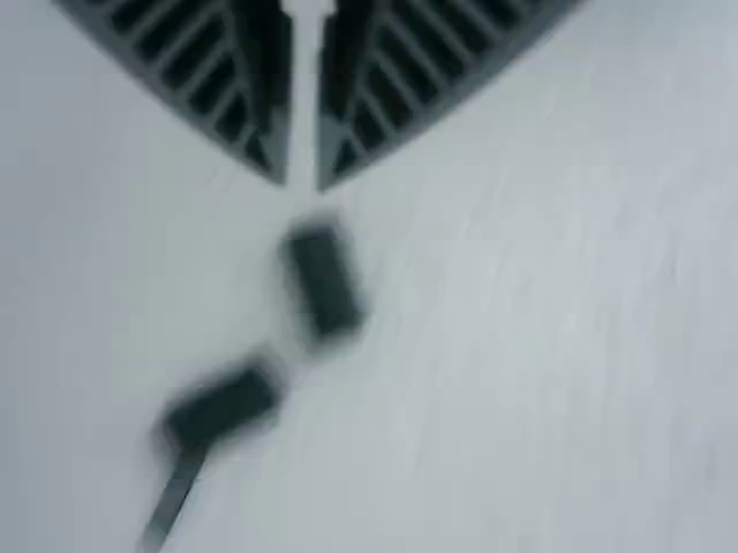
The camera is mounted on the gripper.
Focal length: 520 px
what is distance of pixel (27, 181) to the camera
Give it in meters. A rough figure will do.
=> ~0.31 m.
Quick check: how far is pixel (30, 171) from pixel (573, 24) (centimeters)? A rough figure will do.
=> ~34 cm.
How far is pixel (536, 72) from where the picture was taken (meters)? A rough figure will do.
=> ~0.32 m.
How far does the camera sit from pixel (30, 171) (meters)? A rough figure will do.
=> ~0.31 m.
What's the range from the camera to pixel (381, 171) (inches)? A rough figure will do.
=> ~13 in.
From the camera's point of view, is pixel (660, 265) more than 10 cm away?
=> Yes.
